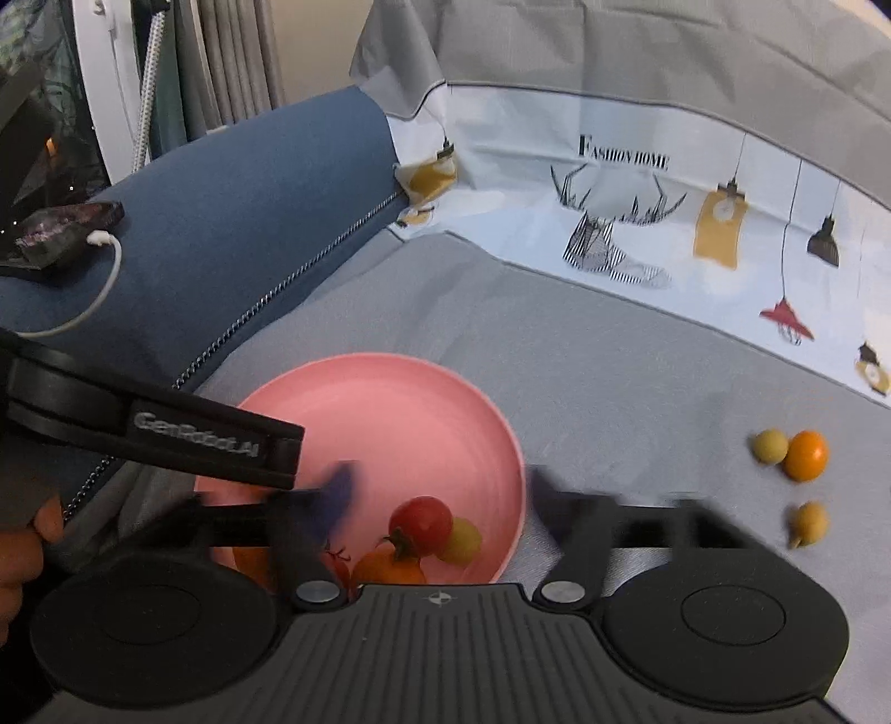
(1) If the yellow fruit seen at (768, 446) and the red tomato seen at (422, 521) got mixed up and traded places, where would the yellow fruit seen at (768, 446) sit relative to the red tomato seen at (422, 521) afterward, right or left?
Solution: Left.
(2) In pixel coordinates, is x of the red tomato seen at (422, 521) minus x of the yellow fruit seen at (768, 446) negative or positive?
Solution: Negative.
